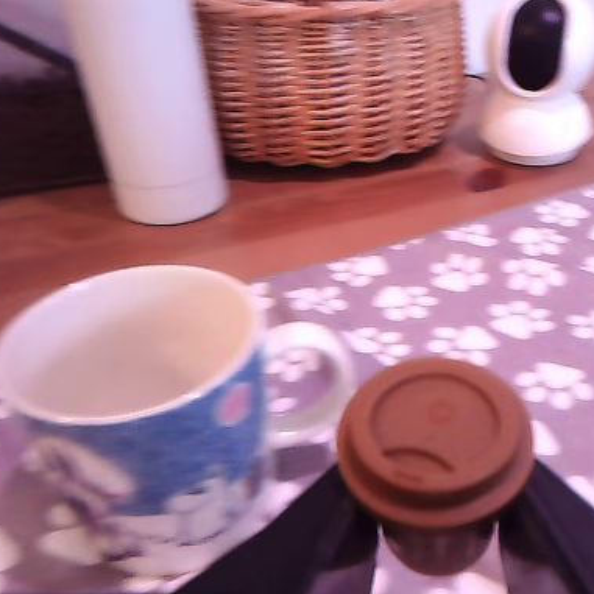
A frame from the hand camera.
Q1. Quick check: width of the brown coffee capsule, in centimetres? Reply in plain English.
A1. It measures about 2.9 centimetres.

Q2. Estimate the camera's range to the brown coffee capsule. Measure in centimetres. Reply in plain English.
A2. It's roughly 10.9 centimetres from the lens.

